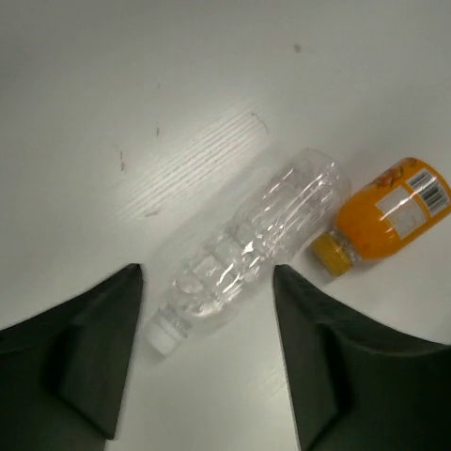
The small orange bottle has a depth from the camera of 29.4cm.
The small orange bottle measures 5.9cm across.
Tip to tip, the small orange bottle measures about 11.8cm.
